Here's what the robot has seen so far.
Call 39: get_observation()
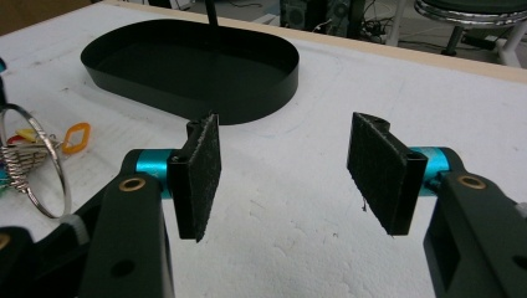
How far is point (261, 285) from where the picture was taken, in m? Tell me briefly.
Looking through the camera, point (261, 285) is about 0.162 meters away.
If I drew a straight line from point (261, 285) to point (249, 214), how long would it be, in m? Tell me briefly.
The distance from point (261, 285) to point (249, 214) is 0.050 meters.
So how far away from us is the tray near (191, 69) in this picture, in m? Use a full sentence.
The distance between the camera and the tray near (191, 69) comes out to 0.355 meters.
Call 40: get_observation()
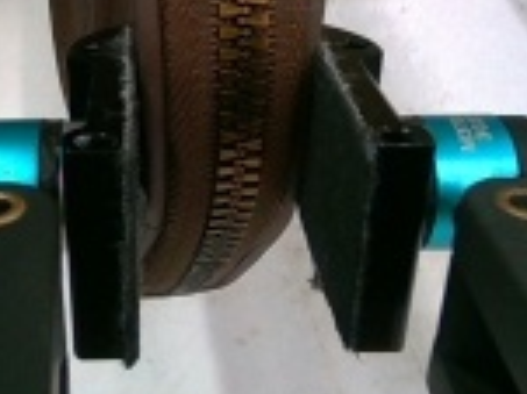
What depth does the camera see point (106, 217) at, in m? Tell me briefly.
The distance from the camera to point (106, 217) is 0.081 meters.
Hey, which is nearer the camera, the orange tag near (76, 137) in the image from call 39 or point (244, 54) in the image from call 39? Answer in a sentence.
Comparing the orange tag near (76, 137) in the image from call 39 with point (244, 54) in the image from call 39, the nearer to the camera is the orange tag near (76, 137) in the image from call 39.
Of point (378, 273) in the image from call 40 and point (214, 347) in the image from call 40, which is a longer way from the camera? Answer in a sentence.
Between point (378, 273) in the image from call 40 and point (214, 347) in the image from call 40, the greater distance from the camera belongs to point (214, 347) in the image from call 40.
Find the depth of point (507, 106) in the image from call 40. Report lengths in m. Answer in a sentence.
Along the camera's viewing axis, point (507, 106) in the image from call 40 is 0.274 meters out.
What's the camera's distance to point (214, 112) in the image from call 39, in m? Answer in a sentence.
The z-distance from the camera to point (214, 112) in the image from call 39 is 0.257 meters.
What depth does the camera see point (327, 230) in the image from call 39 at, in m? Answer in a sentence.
The depth at point (327, 230) in the image from call 39 is 0.183 meters.
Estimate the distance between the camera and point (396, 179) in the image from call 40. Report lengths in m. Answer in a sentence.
The distance between the camera and point (396, 179) in the image from call 40 comes out to 0.085 meters.
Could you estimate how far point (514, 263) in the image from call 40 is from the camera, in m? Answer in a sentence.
From where the picture was taken, point (514, 263) in the image from call 40 is about 0.073 meters away.
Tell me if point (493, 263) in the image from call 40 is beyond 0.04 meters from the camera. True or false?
True
